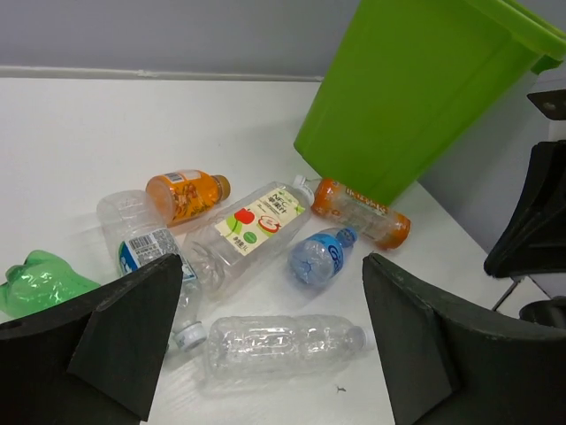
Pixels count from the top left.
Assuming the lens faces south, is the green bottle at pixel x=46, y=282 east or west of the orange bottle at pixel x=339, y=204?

east

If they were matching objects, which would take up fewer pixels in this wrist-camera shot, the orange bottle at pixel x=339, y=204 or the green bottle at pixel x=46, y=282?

the orange bottle

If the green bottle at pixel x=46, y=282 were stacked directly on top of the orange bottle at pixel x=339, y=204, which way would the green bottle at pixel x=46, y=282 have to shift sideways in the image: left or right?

right

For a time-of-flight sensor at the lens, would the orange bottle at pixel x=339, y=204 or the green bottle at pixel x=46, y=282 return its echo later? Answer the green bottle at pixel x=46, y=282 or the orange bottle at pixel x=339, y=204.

the orange bottle

